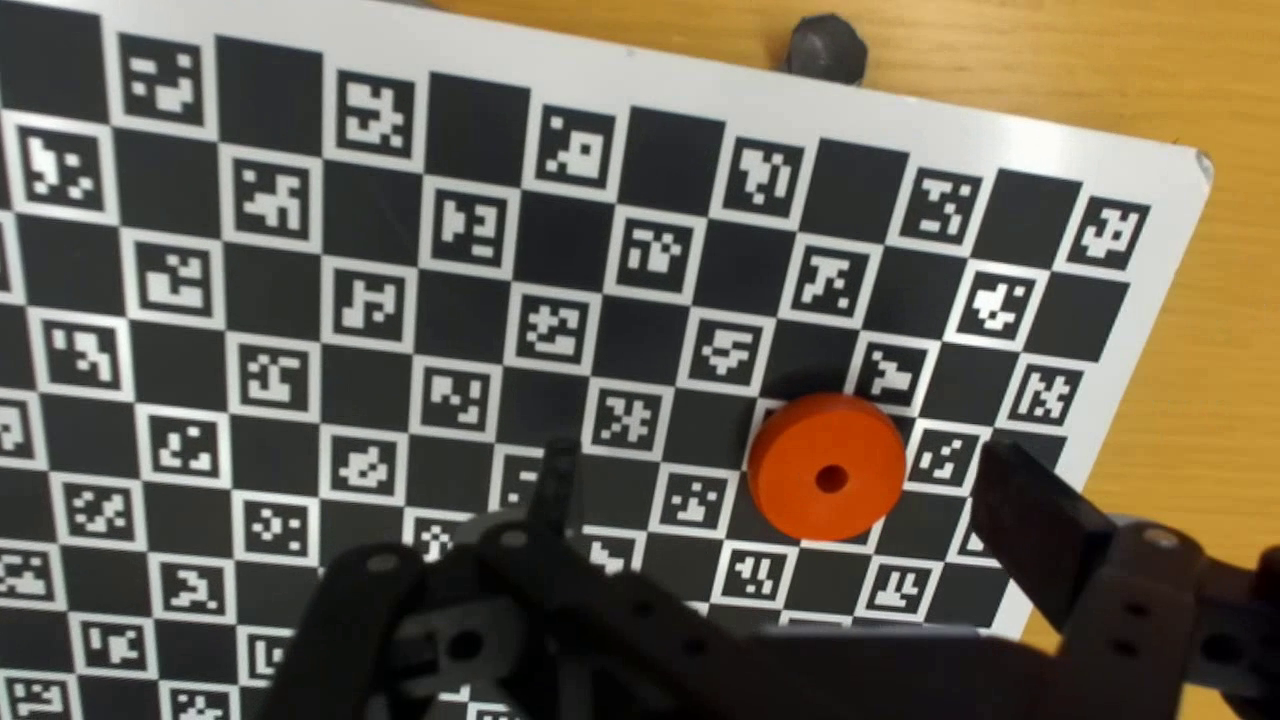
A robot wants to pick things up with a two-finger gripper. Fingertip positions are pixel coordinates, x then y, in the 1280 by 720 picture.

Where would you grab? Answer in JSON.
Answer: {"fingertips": [[716, 518], [931, 398]]}

